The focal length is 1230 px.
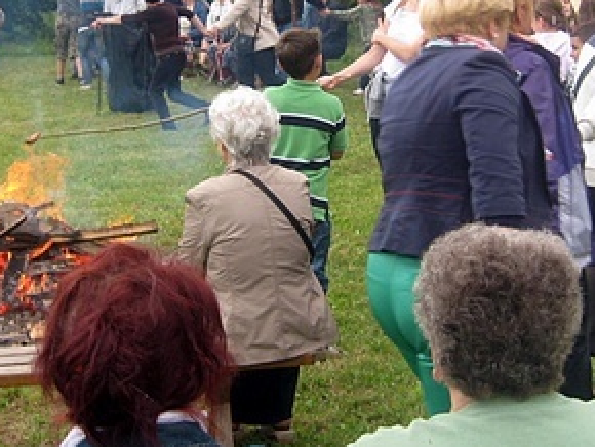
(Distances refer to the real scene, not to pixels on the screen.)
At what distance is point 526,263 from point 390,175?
58.2 inches

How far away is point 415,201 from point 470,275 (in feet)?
4.47

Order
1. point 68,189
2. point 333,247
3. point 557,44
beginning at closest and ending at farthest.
point 557,44 → point 333,247 → point 68,189

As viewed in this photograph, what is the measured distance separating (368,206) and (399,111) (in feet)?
19.5

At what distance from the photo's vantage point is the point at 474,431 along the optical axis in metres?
2.15

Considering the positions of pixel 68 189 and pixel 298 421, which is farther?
pixel 68 189

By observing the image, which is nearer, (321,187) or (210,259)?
(210,259)

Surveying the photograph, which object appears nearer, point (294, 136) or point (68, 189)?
point (294, 136)

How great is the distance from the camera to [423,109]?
3.59m

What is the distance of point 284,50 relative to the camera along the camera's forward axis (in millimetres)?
5951

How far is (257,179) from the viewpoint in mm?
4762

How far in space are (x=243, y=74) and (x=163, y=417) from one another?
12.0 metres

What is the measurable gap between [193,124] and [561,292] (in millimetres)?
12340

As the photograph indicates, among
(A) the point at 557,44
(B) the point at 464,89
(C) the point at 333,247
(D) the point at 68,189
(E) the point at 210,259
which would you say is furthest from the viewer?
(D) the point at 68,189

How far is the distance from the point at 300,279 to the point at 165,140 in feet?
28.7

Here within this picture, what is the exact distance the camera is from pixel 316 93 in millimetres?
5954

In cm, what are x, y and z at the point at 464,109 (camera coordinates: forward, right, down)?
(351, 48, -33)

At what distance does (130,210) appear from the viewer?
9.61 metres

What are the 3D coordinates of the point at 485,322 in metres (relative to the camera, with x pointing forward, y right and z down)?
(2.25, 0.34, 0.18)

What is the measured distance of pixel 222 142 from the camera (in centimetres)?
485

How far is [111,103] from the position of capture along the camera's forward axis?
51.7 ft

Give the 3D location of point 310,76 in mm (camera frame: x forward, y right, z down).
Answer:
(5995, 65, -719)

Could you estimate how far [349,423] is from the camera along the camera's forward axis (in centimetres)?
533
